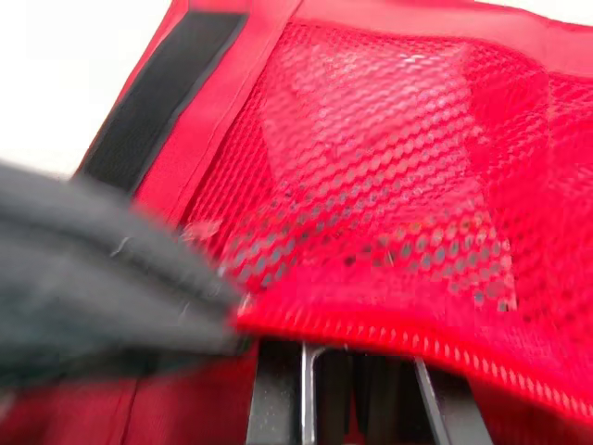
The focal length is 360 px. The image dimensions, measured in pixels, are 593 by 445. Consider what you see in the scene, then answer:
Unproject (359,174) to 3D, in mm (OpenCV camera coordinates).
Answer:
(16, -13, 98)

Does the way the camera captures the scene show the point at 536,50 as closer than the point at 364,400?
No

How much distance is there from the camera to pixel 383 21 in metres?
0.142

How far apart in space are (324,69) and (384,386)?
0.349 feet

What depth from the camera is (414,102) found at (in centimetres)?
11.5

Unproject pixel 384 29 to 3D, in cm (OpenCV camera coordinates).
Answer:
(3.4, -7.4, 13.9)

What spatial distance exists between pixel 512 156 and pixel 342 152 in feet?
0.163

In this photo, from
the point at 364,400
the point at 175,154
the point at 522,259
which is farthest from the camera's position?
the point at 175,154

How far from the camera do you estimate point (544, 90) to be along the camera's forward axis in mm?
122

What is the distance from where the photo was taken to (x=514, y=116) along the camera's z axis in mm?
115

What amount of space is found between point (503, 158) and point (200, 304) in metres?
0.091

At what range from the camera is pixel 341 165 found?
99mm

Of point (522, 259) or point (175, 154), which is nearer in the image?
point (522, 259)

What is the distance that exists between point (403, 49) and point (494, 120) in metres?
0.042

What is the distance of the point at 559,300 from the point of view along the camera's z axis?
0.269 feet

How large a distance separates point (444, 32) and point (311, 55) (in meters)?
0.050

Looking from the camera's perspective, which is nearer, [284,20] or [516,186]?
[516,186]

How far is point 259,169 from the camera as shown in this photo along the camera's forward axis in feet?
0.367

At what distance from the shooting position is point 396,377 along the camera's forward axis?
0.062m

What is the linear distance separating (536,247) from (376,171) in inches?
1.75

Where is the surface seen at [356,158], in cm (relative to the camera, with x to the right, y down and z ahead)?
(1.6, -1.8, 10.1)

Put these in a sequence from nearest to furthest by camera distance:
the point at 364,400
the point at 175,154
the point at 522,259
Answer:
the point at 364,400 < the point at 522,259 < the point at 175,154

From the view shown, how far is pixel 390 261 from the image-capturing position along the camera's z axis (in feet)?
0.265
